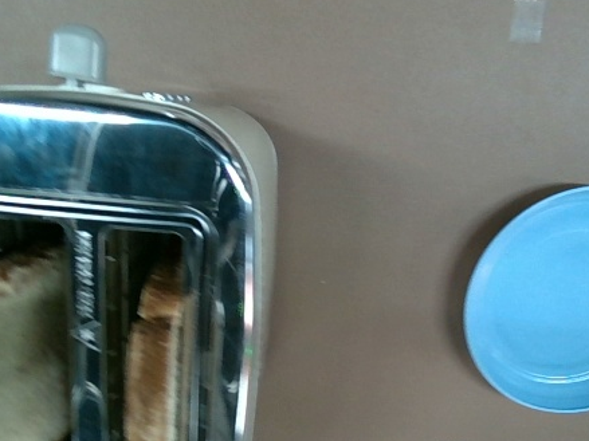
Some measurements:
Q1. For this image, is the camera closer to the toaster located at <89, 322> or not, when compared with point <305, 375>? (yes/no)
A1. yes

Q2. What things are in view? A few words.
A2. Toaster, bread, blue plate, clear tape

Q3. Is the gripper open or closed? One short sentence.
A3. No gripper is visible, so its state can't be told.

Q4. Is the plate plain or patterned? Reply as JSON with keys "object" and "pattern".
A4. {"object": "plate", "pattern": "plain"}

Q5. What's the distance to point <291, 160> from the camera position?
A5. 40.8 cm or so.

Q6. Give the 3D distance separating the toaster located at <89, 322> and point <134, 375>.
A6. Around 5.0 cm.

